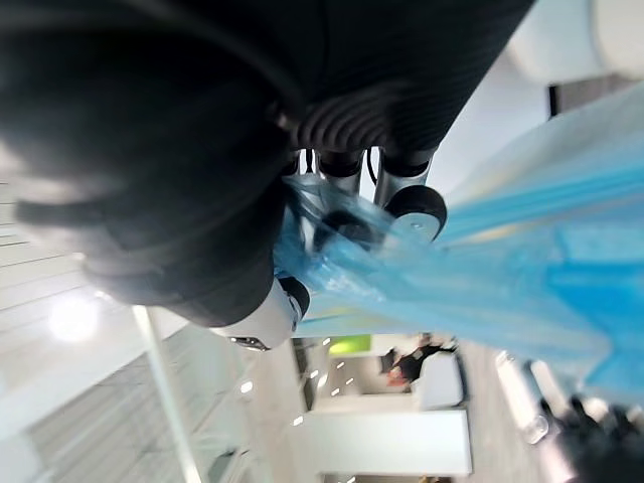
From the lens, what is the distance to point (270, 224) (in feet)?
0.223

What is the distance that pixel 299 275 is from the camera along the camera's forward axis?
0.128 metres

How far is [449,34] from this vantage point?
4.7 centimetres

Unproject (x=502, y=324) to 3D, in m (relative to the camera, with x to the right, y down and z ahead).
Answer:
(0.063, 0.024, 0.101)

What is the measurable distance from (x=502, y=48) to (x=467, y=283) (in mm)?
67

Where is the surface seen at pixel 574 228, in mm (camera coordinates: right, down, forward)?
(88, -8, 101)

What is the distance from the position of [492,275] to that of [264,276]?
0.250ft

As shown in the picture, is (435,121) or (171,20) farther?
(435,121)

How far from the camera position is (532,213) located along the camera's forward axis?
109 mm

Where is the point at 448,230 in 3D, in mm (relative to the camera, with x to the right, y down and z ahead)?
(59, -10, 131)

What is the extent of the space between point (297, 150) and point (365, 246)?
5.3cm

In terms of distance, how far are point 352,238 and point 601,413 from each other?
297 millimetres

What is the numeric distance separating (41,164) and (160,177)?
0.013 metres

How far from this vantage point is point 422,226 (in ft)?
0.366

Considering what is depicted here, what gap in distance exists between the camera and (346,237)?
0.119 metres

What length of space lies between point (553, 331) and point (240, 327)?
0.101 meters

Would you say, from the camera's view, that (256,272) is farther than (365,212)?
No

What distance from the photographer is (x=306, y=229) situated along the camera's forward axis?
120 millimetres

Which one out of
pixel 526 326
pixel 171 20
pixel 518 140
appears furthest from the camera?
pixel 518 140

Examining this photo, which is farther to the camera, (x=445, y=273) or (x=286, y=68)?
(x=445, y=273)

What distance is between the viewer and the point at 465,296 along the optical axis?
0.101 metres

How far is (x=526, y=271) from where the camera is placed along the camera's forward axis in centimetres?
10.4

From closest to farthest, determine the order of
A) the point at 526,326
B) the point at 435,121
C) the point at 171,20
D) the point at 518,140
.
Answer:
the point at 171,20
the point at 435,121
the point at 526,326
the point at 518,140
